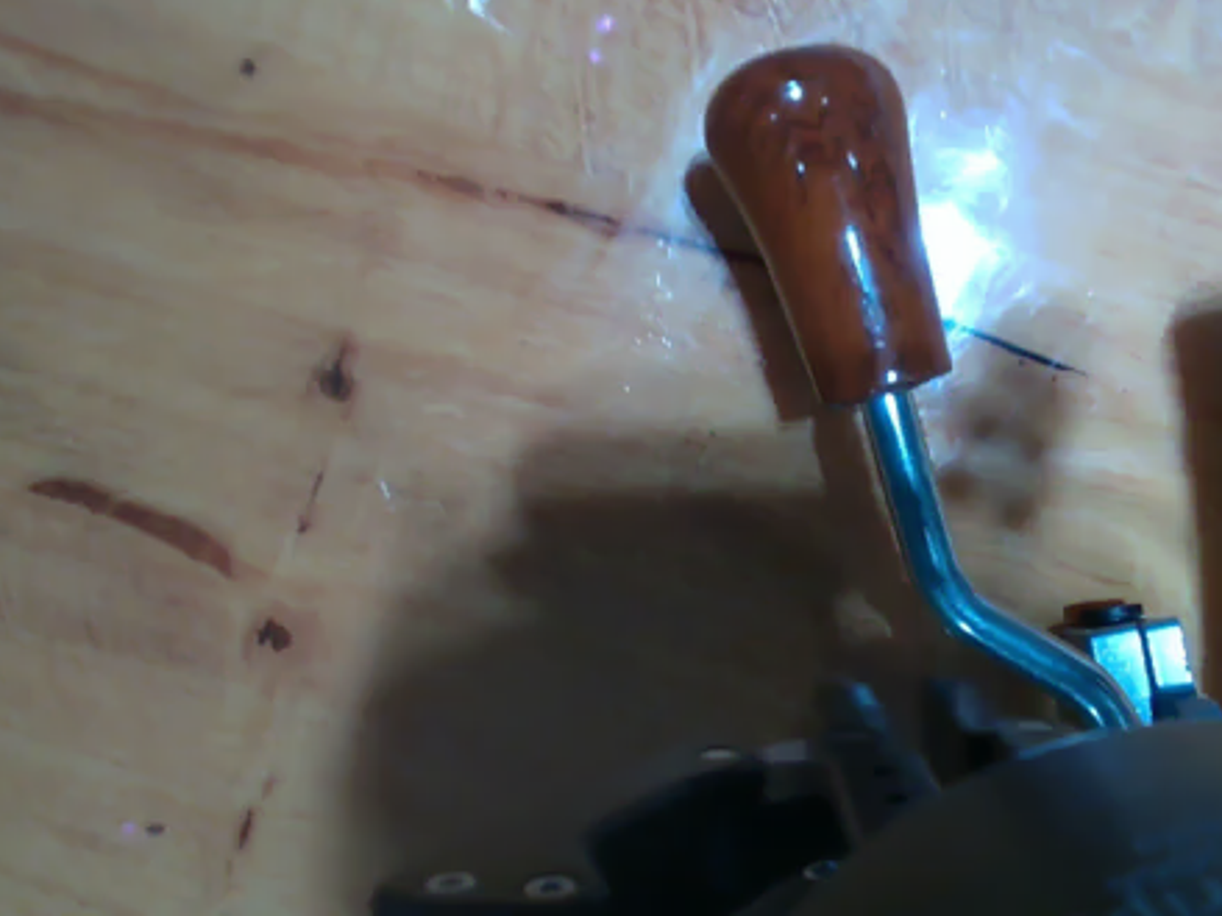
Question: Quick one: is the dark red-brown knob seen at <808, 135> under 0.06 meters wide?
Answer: yes

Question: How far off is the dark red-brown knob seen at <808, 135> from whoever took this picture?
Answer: approx. 25.1 centimeters

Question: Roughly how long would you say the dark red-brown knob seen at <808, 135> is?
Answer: approx. 7.2 centimeters

